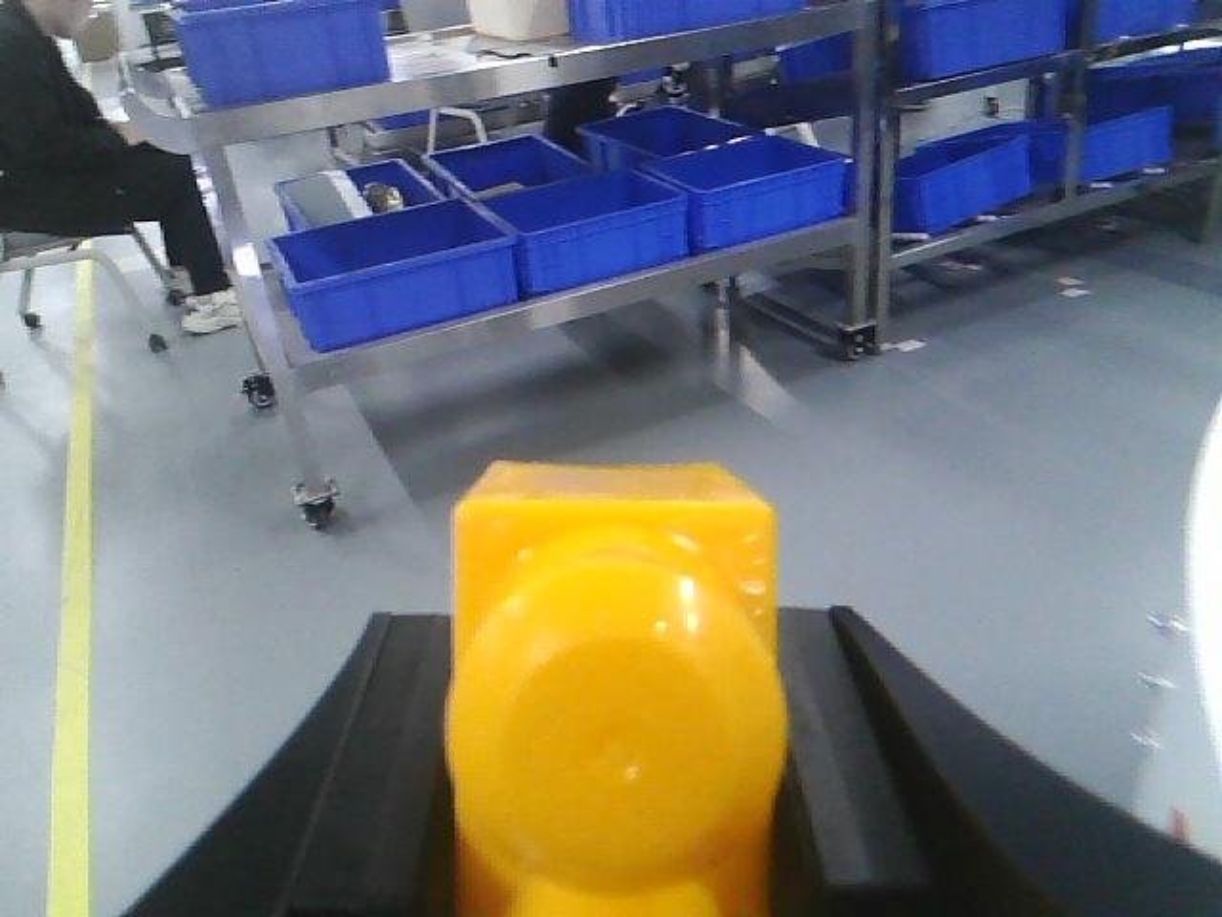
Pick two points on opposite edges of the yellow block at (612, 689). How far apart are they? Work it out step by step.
Real size ≈ 2.9 cm
Endpoints: (451, 689), (781, 689)
Size in the image = 781 - 451 = 330 px
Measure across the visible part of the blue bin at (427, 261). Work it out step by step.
Real size ≈ 46.3 cm
Endpoints: (287, 297), (511, 241)
Size in the image = √((511 - 287)² + (297 - 241)²) = 231 px
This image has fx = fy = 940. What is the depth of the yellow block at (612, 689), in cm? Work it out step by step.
Distance from the camera = focal length × real size / size in the image = 940 × 2.9 / 330 = 8.3 cm
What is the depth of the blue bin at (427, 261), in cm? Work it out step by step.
Distance from the camera = focal length × real size / size in the image = 940 × 46.3 / 231 = 188.4 cm
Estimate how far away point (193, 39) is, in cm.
159.6
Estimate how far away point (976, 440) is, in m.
2.126
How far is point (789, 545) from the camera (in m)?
1.847
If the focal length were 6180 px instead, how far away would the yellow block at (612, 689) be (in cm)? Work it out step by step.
Distance from the camera = focal length × real size / size in the image = 6180 × 2.9 / 330 = 54.3 cm
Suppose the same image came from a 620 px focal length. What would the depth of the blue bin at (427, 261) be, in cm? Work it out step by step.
Distance from the camera = focal length × real size / size in the image = 620 × 46.3 / 231 = 124.3 cm
